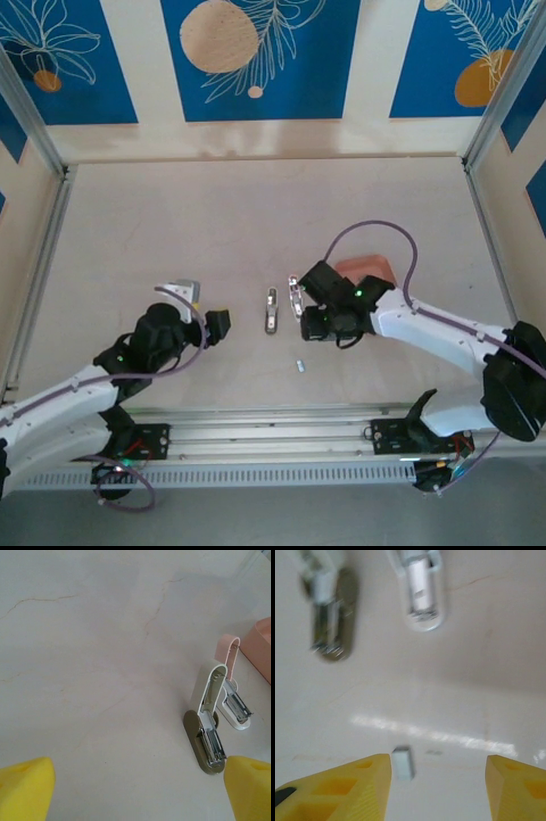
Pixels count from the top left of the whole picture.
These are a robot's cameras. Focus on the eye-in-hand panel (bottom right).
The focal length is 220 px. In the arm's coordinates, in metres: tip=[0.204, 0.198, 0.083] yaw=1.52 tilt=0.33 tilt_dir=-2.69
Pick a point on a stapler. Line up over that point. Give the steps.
Stapler: pixel (329, 612)
Spot straight below the gripper: (454, 713)
Offset right in the image ≈ -0.083 m
Offset up in the image ≈ 0.071 m
Image right, in the arm's axes = (cos(yaw), sin(yaw)) = (cos(1.52), sin(1.52)) = (0.051, 0.999)
Image up, in the arm's axes = (-sin(yaw), cos(yaw)) = (-0.999, 0.051)
Move = offset right · image right + offset up · image up = -0.083 · (0.051, 0.999) + 0.071 · (-0.999, 0.051) = (-0.075, -0.079) m
New position = tip + move = (0.204, 0.198) + (-0.075, -0.079) = (0.129, 0.119) m
Length of the move = √((-0.075)² + (-0.079)²) = 0.109 m
Lined up before moving (within 0.02 m)? 0.109 ≥ 0.02, so no
